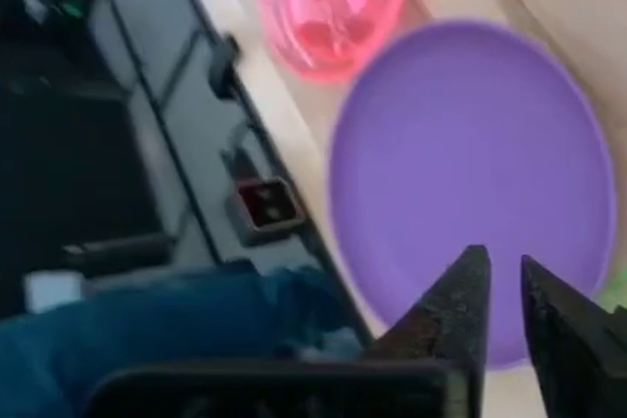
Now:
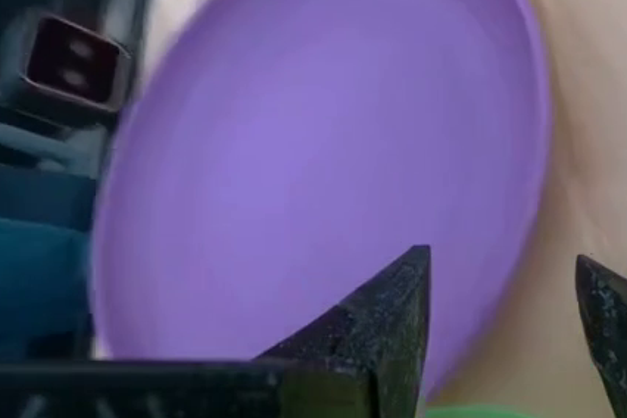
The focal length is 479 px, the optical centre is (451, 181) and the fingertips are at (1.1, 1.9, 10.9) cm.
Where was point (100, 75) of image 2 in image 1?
[283, 202]
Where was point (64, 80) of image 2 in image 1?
[269, 217]
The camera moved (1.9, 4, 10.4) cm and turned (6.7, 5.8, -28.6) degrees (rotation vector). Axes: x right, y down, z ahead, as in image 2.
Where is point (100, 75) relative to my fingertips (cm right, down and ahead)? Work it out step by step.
In image 1: (283, 202)
Lens distortion: small
Corrected for the turn = (283, 202) rotated by (-6.7, -5.8, 28.6) degrees = (225, 159)
Shift in x = 225 - 100 = 125 px
Pixels from centre = 225 - 451 = -226 px
Depth = (focal length × move right - pixels from centre × move ahead) / shift = (479 × 1.9 - (-226) × 10.4) / 125 = (910.1 - (-2350.4)) / 125 = 3260.5 / 125 = 26.1 cm
Right of the camera ≈ -19.3 cm
Down from the camera ≈ -5.8 cm
From the fingertips = (right, down, depth) - fingertips = (-19.3, -5.8, 26.1) - (1.1, 1.9, 10.9) = (-20.4, -7.7, 15.2) cm
Between the fingers? no
